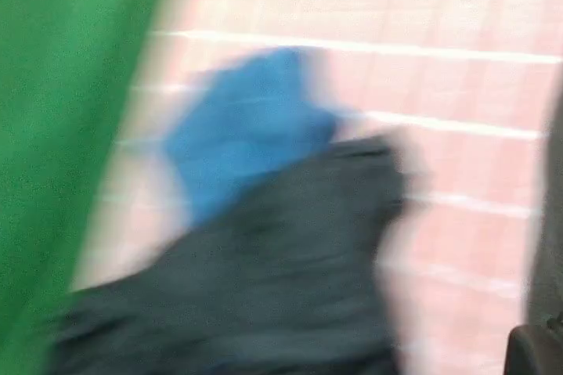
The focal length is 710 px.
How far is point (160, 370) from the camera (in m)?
0.495
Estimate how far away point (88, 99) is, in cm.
59.0
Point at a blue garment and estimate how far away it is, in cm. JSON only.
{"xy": [249, 125], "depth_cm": 49.7}
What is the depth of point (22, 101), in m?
0.541
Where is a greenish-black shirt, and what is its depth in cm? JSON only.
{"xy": [271, 304], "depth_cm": 46.5}
